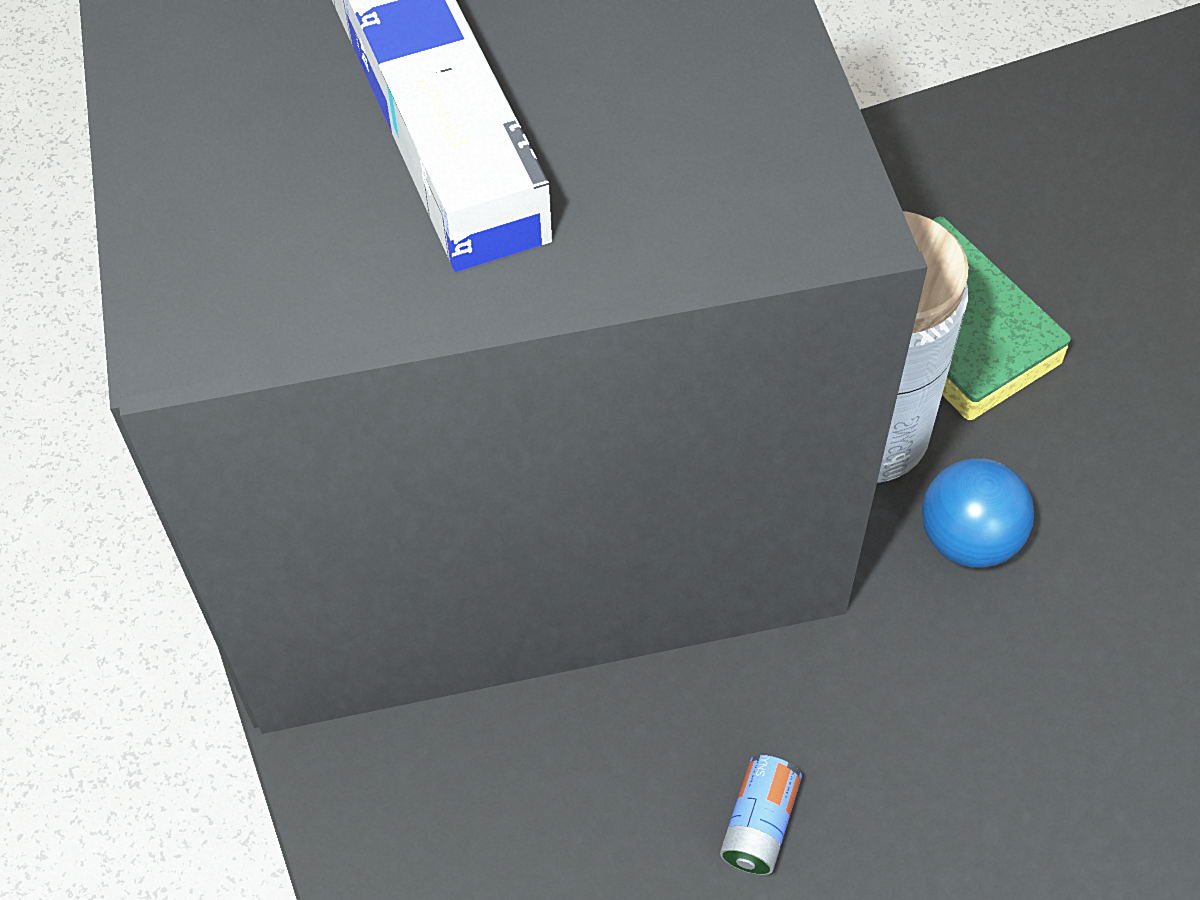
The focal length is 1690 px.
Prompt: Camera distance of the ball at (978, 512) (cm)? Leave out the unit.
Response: 85.1

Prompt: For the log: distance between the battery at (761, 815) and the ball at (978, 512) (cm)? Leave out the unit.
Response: 19.0

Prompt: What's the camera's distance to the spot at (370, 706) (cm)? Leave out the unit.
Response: 84.8

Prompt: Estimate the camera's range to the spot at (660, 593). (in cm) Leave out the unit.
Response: 81.6

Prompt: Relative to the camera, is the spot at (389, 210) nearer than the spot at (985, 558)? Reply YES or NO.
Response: YES

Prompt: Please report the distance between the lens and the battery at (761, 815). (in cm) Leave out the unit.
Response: 79.4

